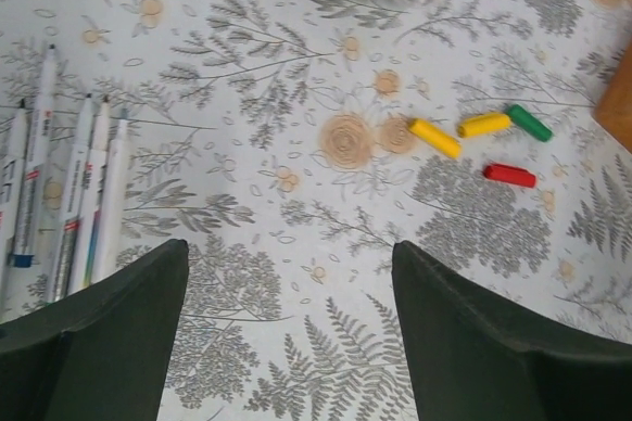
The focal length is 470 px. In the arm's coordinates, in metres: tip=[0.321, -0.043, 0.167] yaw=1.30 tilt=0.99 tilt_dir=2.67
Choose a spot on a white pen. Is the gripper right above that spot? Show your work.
White pen: at (40, 120)
Where the gripper would land: (224, 240)
Gap right in the image ≈ -0.108 m
Gap up in the image ≈ 0.070 m
Image right, in the arm's axes = (cos(yaw), sin(yaw)) = (cos(1.30), sin(1.30)) = (0.267, 0.964)
Image up, in the arm's axes = (-sin(yaw), cos(yaw)) = (-0.964, 0.267)
Move = gap right * image right + gap up * image up = -0.108 * (0.267, 0.964) + 0.070 * (-0.964, 0.267) = (-0.096, -0.085) m
Goal = tip + move = (0.321, -0.043) + (-0.096, -0.085) = (0.225, -0.128) m
Length of the move = sqrt((-0.096)^2 + (-0.085)^2) = 0.128 m
Lined up (within 0.02 m)? 0.128 >= 0.02, so no
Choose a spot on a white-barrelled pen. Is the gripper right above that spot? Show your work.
White-barrelled pen: at (117, 161)
Where the gripper would land: (224, 240)
Gap right in the image ≈ -0.065 m
Gap up in the image ≈ 0.048 m
Image right, in the arm's axes = (cos(yaw), sin(yaw)) = (cos(1.30), sin(1.30)) = (0.267, 0.964)
Image up, in the arm's axes = (-sin(yaw), cos(yaw)) = (-0.964, 0.267)
Move = gap right * image right + gap up * image up = -0.065 * (0.267, 0.964) + 0.048 * (-0.964, 0.267) = (-0.064, -0.050) m
Goal = tip + move = (0.321, -0.043) + (-0.064, -0.050) = (0.257, -0.093) m
Length of the move = sqrt((-0.064)^2 + (-0.050)^2) = 0.081 m
Lined up (within 0.02 m)? 0.081 >= 0.02, so no
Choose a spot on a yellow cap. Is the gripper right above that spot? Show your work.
Yellow cap: at (421, 128)
Where the gripper would land: (224, 240)
Gap right in the image ≈ 0.141 m
Gap up in the image ≈ 0.081 m
Image right, in the arm's axes = (cos(yaw), sin(yaw)) = (cos(1.30), sin(1.30)) = (0.267, 0.964)
Image up, in the arm's axes = (-sin(yaw), cos(yaw)) = (-0.964, 0.267)
Move = gap right * image right + gap up * image up = 0.141 * (0.267, 0.964) + 0.081 * (-0.964, 0.267) = (-0.040, 0.158) m
Goal = tip + move = (0.321, -0.043) + (-0.040, 0.158) = (0.281, 0.115) m
Length of the move = sqrt((-0.040)^2 + 0.158^2) = 0.163 m
Lined up (within 0.02 m)? 0.163 >= 0.02, so no
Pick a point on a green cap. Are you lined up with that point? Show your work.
Green cap: at (523, 119)
Where the gripper would land: (224, 240)
Gap right in the image ≈ 0.231 m
Gap up in the image ≈ 0.092 m
Image right, in the arm's axes = (cos(yaw), sin(yaw)) = (cos(1.30), sin(1.30)) = (0.267, 0.964)
Image up, in the arm's axes = (-sin(yaw), cos(yaw)) = (-0.964, 0.267)
Move = gap right * image right + gap up * image up = 0.231 * (0.267, 0.964) + 0.092 * (-0.964, 0.267) = (-0.027, 0.247) m
Goal = tip + move = (0.321, -0.043) + (-0.027, 0.247) = (0.294, 0.204) m
Length of the move = sqrt((-0.027)^2 + 0.247^2) = 0.248 m
Lined up (within 0.02 m)? 0.248 >= 0.02, so no
